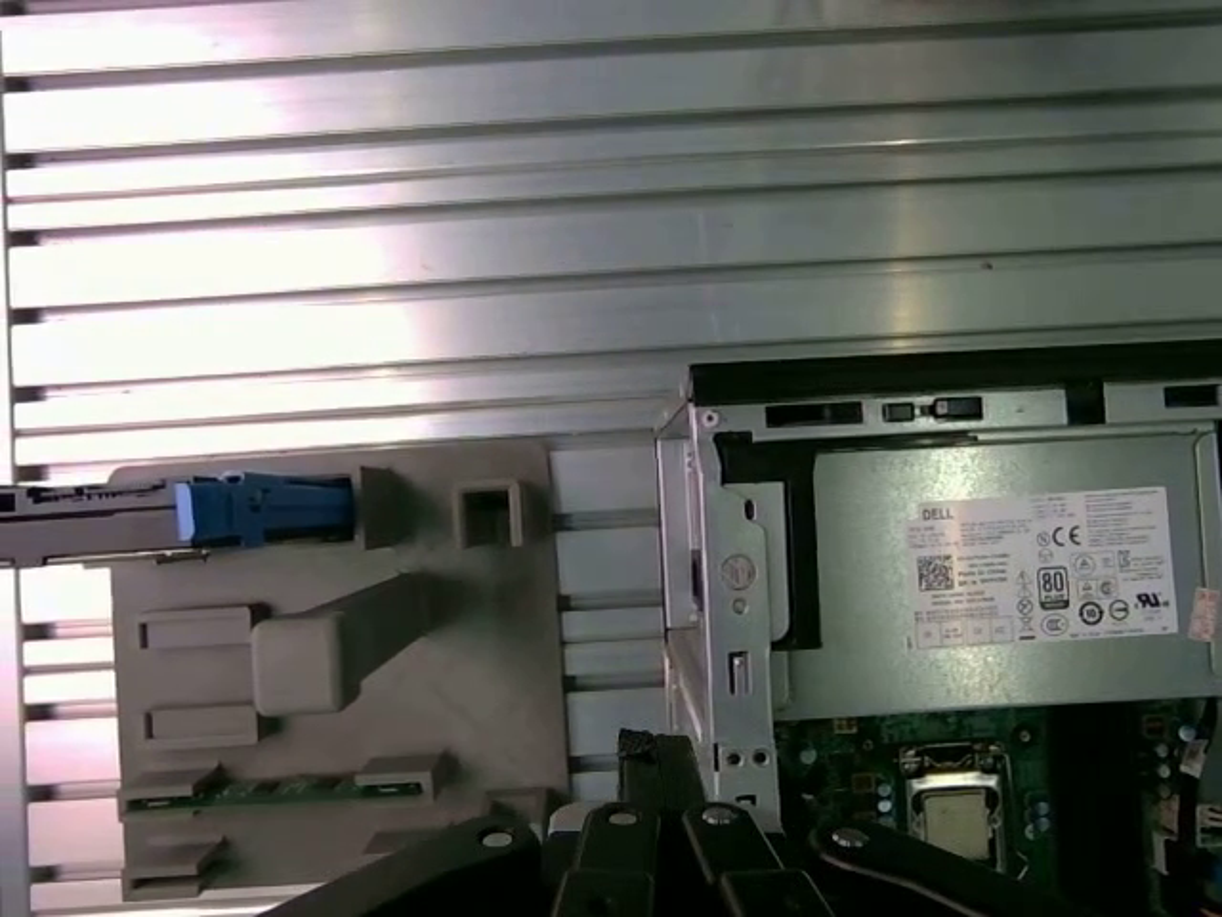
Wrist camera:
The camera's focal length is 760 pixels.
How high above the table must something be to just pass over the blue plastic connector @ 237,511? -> 0.164 m
